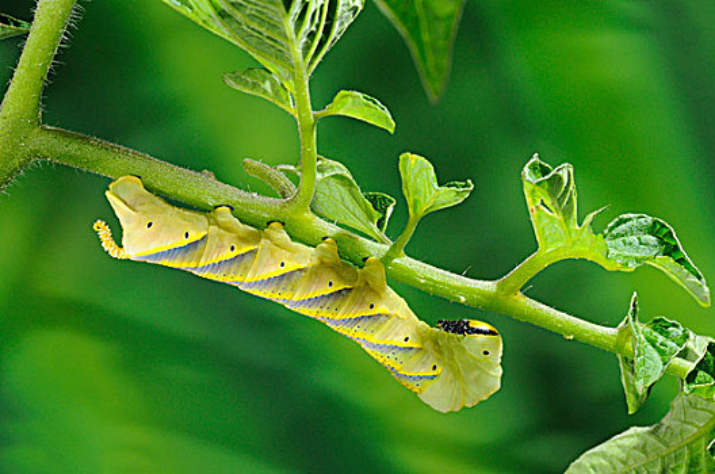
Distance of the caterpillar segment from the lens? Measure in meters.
It's about 0.284 meters away.
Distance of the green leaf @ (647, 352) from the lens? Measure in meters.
It's about 0.208 meters away.
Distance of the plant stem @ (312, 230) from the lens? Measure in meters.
It's about 0.220 meters away.
